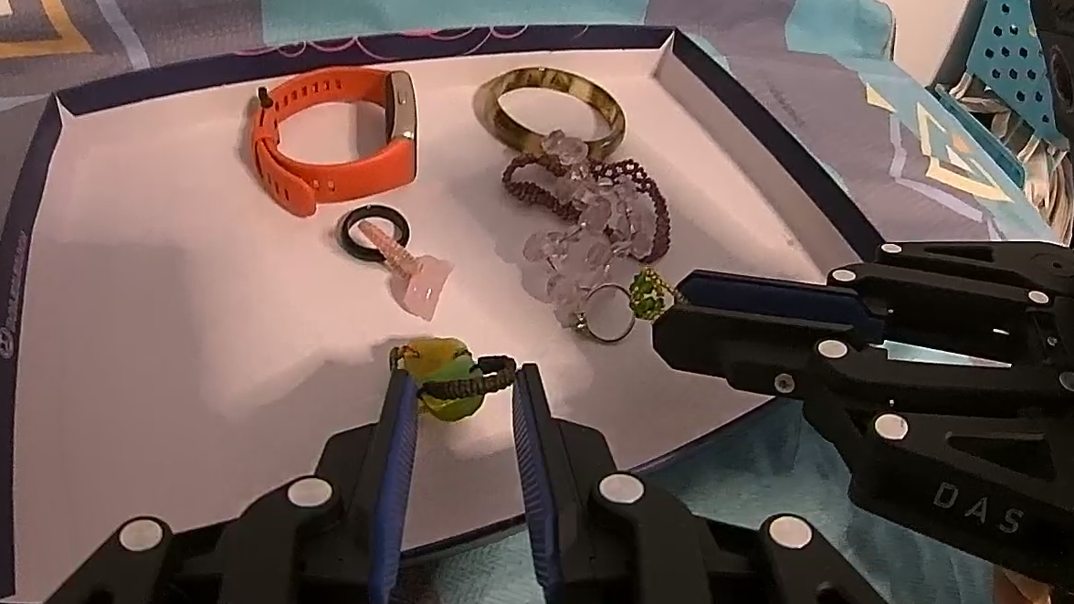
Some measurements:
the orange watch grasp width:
6cm
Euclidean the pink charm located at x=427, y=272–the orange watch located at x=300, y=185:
5cm
